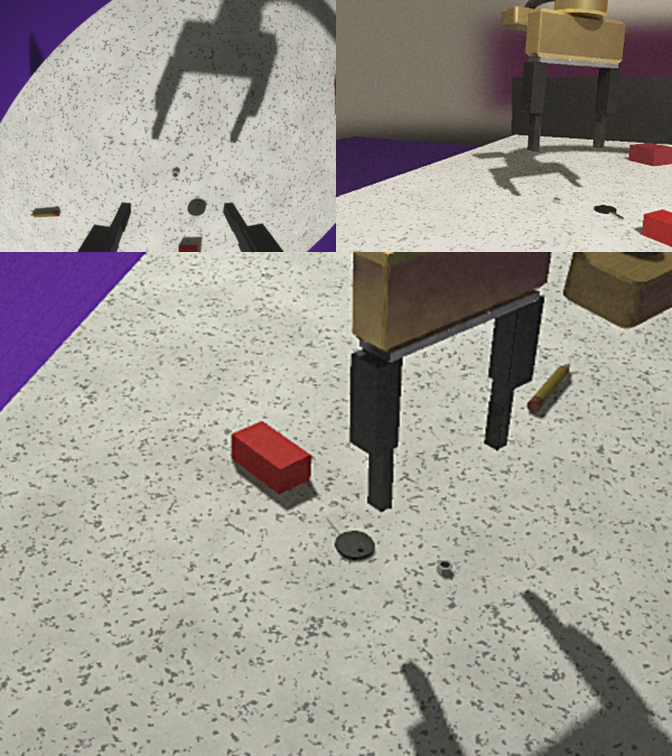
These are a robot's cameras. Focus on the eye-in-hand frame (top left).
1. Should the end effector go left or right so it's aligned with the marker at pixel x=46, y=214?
left
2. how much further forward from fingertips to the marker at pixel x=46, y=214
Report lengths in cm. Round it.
6 centimetres
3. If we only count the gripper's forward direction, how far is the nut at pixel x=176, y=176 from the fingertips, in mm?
71 millimetres
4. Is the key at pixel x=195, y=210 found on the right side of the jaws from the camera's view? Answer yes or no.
yes
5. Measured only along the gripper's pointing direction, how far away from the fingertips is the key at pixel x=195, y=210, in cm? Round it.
7 centimetres
